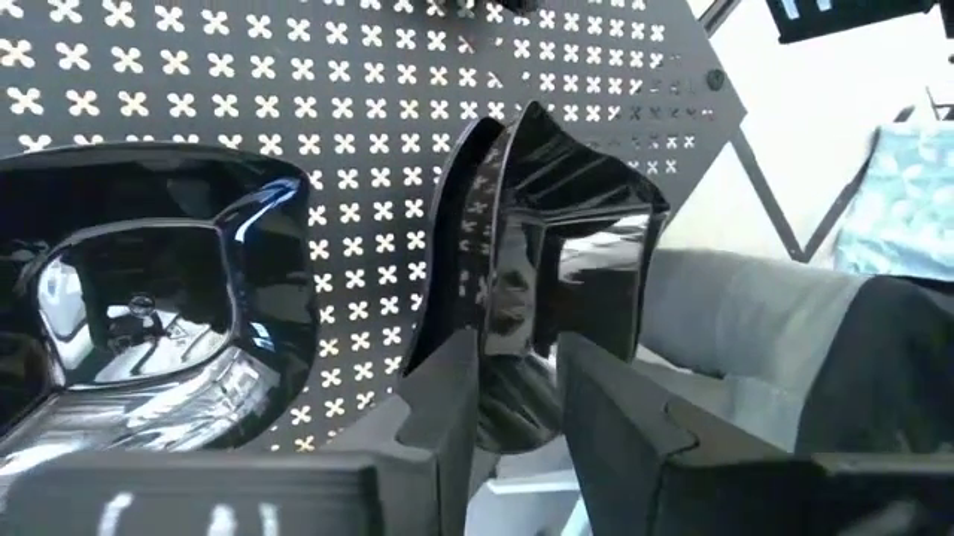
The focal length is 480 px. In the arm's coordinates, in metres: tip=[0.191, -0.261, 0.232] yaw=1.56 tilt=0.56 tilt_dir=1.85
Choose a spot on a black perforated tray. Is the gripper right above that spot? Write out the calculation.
Black perforated tray: pixel (343, 90)
Where the gripper would land: (393, 286)
Gap right in the picture ≈ -0.016 m
Gap up in the picture ≈ 0.068 m
Picture right, in the arm's axes = (cos(yaw), sin(yaw)) = (cos(1.56), sin(1.56)) = (0.011, 1.000)
Picture up, in the arm's axes = (-sin(yaw), cos(yaw)) = (-1.000, 0.011)
Move = gap right × picture right + gap up × picture up = -0.016 × (0.011, 1.000) + 0.068 × (-1.000, 0.011) = (-0.068, -0.015) m
Goal = tip + move = (0.191, -0.261) + (-0.068, -0.015) = (0.123, -0.276) m
Length of the move = √((-0.068)² + (-0.015)²) = 0.070 m
Lined up (within 0.02 m)? 0.070 ≥ 0.02, so no
